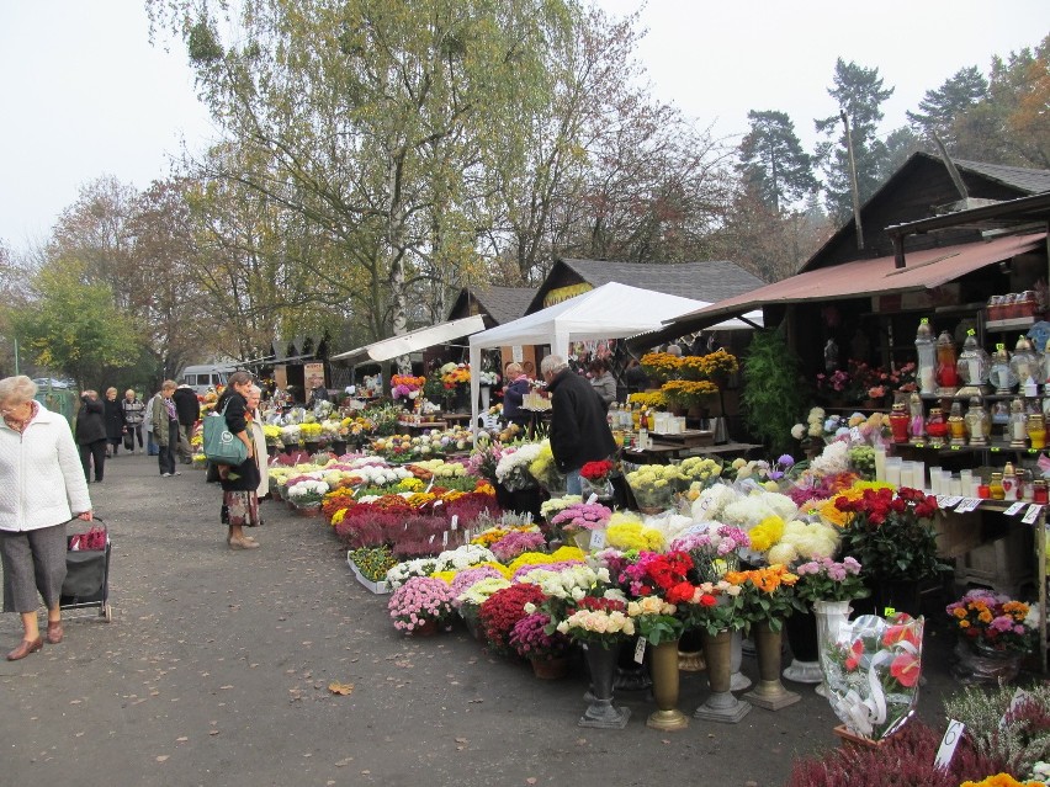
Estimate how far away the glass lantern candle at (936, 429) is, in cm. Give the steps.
Edge pixels: (935, 407), (938, 446)
True size ≈ 30.2 cm
Apparent size = √((938 - 935)² + (446 - 407)²) = 39 px
Focal length ≈ 850 px
Distance from the camera = focal length · true size / apparent size = 850 · 30.2 / 39 = 658.2 cm
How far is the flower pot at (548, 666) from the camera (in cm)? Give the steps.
Edge pixels: (530, 664), (567, 664)
True size ≈ 22.5 cm
Apparent size = 567 - 530 = 37 px
Distance from the camera = focal length · true size / apparent size = 850 · 22.5 / 37 = 516.9 cm
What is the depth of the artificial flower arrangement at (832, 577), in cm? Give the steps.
Edge pixels: (796, 588), (865, 584)
True size ≈ 37.3 cm
Apparent size = √((865 - 796)² + (588 - 584)²) = 69 px
Distance from the camera = focal length · true size / apparent size = 850 · 37.3 / 69 = 459.5 cm
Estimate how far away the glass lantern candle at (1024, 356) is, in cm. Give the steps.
Edge pixels: (1026, 335), (1022, 383)
True size ≈ 34.0 cm
Apparent size = √((1026 - 1022)² + (383 - 335)²) = 48 px
Distance from the camera = focal length · true size / apparent size = 850 · 34.0 / 48 = 602.1 cm
